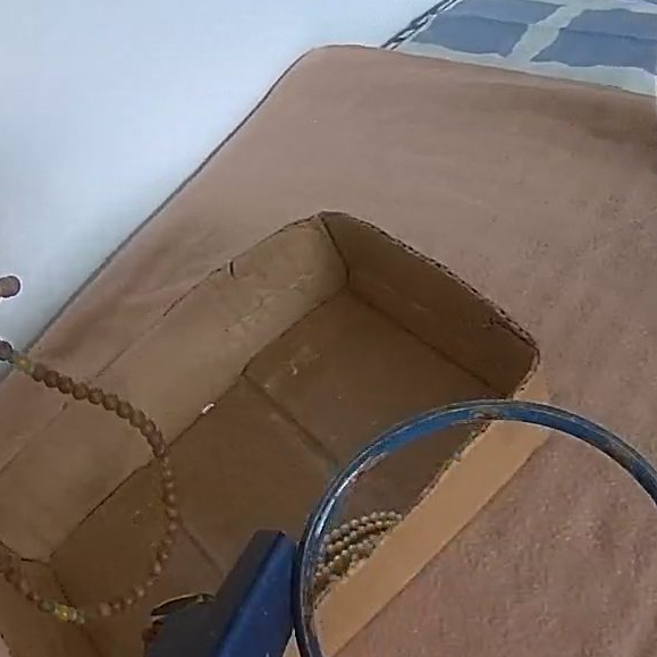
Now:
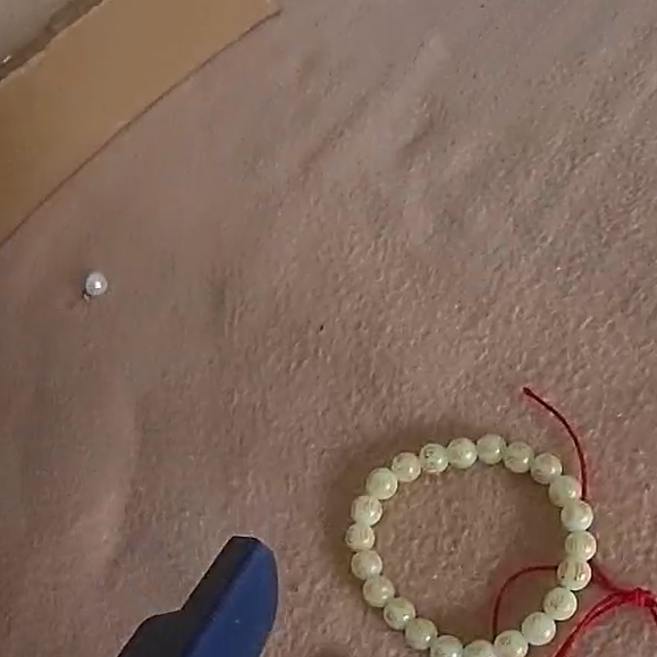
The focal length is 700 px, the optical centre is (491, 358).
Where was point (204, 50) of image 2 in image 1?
[487, 493]
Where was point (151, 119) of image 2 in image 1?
[443, 572]
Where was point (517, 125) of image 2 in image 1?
out of view
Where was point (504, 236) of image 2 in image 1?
out of view
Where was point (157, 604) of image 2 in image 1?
out of view
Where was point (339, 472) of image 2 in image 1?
out of view
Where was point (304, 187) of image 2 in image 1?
out of view
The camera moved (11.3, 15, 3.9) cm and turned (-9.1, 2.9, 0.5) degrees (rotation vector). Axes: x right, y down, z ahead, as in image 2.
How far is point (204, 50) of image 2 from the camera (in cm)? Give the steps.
In image 1: (487, 493)
Lens distortion: too large to triangulate
Estimated depth ≈ 27.6 cm
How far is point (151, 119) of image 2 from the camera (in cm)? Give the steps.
In image 1: (443, 572)
Lens distortion: too large to triangulate
Estimated depth ≈ 26.6 cm
